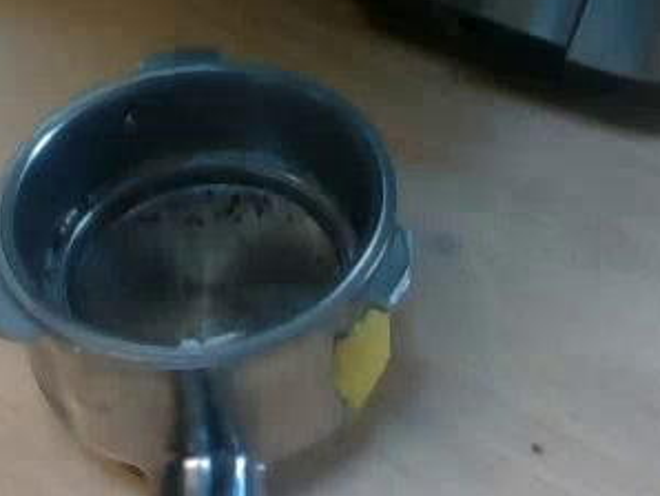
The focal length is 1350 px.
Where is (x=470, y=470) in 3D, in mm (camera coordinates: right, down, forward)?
(22, 35, 215)

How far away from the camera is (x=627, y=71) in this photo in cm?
24.3

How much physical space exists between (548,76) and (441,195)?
0.121 ft

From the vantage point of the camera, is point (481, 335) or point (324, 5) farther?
point (324, 5)

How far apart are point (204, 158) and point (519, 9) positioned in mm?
64

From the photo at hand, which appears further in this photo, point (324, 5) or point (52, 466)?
point (324, 5)

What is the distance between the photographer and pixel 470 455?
8.54 inches

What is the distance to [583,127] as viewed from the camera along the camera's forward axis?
260mm

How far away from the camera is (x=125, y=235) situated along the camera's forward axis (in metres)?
0.222

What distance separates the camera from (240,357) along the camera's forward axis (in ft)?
0.591

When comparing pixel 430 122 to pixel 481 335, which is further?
pixel 430 122

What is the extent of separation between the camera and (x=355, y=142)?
20.6 centimetres

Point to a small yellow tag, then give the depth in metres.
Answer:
(362,355), 0.197 metres

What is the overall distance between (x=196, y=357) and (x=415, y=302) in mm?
64

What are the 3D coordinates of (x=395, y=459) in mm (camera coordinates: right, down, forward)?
(10, 34, 216)

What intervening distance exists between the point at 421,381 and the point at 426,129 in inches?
2.20

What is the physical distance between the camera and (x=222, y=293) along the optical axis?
21.5 cm

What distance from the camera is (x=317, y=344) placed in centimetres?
18.6
